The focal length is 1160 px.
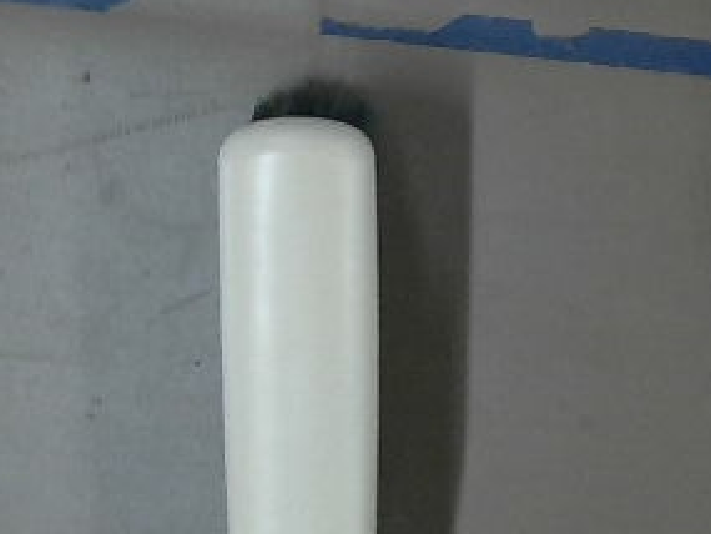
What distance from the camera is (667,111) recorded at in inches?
14.57

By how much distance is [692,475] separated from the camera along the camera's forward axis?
0.399 metres

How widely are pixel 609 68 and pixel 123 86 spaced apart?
6.28 inches

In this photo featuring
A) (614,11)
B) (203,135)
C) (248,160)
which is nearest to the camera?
(248,160)

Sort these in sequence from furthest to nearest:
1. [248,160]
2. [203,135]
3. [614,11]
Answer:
[203,135] → [614,11] → [248,160]

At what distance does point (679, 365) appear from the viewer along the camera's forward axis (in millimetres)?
390

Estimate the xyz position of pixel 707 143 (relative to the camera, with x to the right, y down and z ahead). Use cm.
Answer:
(11.6, -4.0, 37.1)

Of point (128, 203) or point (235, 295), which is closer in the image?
point (235, 295)

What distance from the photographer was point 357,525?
34.5 cm

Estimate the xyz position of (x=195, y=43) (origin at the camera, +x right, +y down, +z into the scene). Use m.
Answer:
(-0.052, -0.073, 0.385)

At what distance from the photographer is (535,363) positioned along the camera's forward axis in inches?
15.62

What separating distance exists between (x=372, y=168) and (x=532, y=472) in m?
0.137

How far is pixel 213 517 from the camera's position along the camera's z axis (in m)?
0.422

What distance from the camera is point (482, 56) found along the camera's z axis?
373mm

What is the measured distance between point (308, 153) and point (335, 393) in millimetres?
68

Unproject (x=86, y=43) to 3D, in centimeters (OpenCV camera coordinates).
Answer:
(-8.7, -7.3, 39.0)

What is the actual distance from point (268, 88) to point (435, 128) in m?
0.056

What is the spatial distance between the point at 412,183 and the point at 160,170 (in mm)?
83

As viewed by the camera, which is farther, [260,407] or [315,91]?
[315,91]

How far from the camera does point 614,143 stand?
37.5cm

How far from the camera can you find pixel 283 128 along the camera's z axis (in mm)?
323

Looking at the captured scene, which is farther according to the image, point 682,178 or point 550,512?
point 550,512

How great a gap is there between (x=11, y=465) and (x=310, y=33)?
0.609 ft
